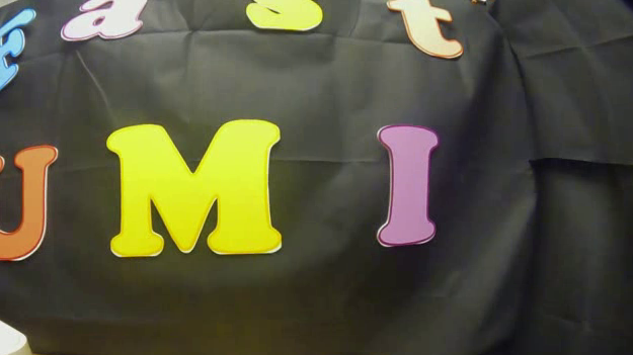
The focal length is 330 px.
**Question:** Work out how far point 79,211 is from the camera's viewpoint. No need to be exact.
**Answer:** approx. 23 inches

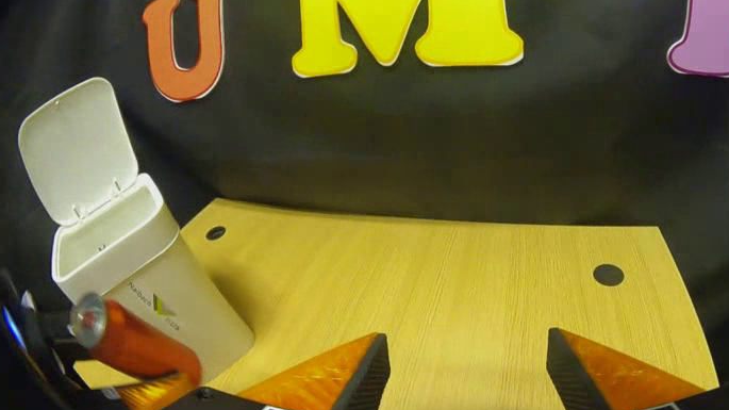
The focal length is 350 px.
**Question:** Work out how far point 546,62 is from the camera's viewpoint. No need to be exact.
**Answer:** approx. 15 inches

